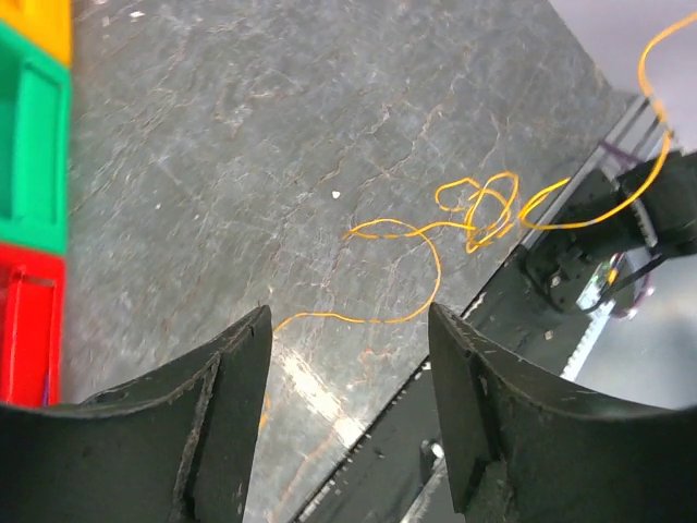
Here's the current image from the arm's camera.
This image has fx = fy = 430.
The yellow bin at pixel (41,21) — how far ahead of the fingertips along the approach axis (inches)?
In the gripper's forward direction, the gap from the tips to the yellow bin measures 7.4 in.

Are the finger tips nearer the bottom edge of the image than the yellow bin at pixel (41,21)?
Yes.

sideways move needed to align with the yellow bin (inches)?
Relative to the jaws, the side-to-side position of the yellow bin is 7.1 in to the left.

